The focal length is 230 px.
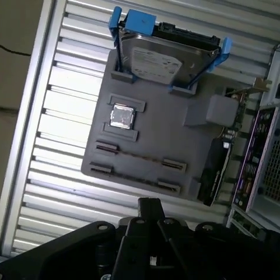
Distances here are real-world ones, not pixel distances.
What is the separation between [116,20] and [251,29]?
271mm

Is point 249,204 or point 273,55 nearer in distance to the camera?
point 249,204

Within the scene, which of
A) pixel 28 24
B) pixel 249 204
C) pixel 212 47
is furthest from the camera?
pixel 28 24

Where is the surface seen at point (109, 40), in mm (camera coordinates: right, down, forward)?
(-49, -161, 369)

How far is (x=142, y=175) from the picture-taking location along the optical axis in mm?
371

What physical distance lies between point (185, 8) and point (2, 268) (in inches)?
16.06

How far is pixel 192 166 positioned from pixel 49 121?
0.24 m

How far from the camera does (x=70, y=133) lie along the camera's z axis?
37.3cm

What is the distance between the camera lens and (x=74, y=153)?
374 mm

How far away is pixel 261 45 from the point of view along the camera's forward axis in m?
0.38

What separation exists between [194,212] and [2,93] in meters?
1.12

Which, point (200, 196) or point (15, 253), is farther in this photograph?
point (15, 253)

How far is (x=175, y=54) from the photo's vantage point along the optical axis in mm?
240

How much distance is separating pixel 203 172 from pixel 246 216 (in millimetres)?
85

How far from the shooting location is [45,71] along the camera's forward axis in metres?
0.37

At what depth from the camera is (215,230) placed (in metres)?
0.11

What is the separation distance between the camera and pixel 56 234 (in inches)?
14.93

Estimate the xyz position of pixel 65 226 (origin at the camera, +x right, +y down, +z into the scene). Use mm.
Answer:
(-126, 144, 379)

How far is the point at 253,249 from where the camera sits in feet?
0.29

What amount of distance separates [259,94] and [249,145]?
8.7 cm

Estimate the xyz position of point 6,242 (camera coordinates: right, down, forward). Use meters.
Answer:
(-0.223, 0.171, 0.373)

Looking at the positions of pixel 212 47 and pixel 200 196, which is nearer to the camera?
pixel 212 47

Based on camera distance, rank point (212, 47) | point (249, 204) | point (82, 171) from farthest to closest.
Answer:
point (82, 171) → point (249, 204) → point (212, 47)
